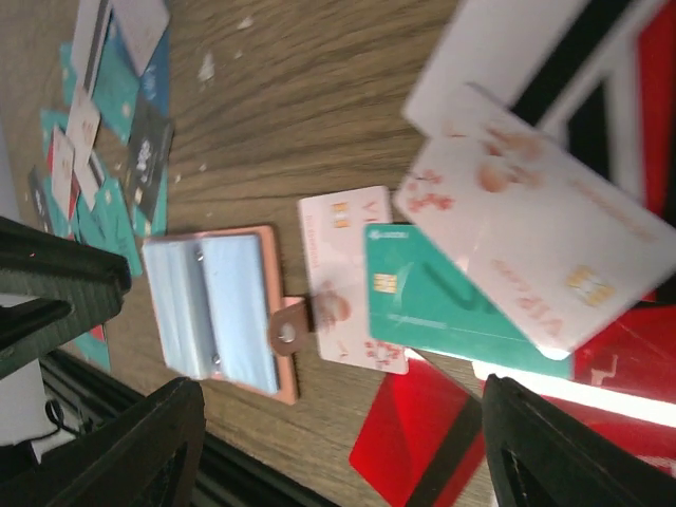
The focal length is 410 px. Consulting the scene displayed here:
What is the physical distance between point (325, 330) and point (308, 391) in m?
0.04

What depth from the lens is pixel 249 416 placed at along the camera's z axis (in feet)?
0.92

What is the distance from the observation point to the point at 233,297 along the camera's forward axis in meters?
0.25

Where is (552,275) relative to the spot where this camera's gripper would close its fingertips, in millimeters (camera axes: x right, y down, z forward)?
(70, -27, 39)

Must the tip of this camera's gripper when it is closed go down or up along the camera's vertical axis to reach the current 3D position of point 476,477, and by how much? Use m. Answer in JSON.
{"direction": "down", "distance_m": 0.060}

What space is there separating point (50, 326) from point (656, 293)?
19.3cm

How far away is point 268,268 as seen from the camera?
232 mm

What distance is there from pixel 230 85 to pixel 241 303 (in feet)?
0.42

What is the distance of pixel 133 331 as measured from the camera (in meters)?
0.39

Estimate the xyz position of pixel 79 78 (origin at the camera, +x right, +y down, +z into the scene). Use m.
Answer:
(-0.230, -0.157, 0.366)

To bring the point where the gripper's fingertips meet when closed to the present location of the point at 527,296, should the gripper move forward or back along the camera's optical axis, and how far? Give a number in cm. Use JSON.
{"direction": "forward", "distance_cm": 4.6}

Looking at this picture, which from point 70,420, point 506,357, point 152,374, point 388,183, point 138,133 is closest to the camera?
point 506,357

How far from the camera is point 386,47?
166 mm

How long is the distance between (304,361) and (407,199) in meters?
0.11

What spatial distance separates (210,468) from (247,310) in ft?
0.58

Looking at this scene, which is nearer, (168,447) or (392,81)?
(168,447)

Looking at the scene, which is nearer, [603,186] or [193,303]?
[603,186]

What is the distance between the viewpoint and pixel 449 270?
0.535 ft

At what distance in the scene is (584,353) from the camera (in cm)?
13.6

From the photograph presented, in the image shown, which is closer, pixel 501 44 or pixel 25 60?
pixel 501 44

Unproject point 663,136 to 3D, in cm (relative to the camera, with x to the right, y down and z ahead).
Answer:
(8.9, -3.2, 11.1)

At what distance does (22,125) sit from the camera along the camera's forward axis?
0.50 metres

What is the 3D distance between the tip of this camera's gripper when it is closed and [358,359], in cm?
11.0

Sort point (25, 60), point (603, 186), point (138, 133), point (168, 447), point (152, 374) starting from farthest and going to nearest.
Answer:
point (25, 60), point (152, 374), point (138, 133), point (603, 186), point (168, 447)

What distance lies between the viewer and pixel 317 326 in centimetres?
21.9

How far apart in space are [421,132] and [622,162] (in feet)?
0.23

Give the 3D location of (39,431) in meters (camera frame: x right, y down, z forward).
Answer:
(-0.489, 0.294, 0.672)
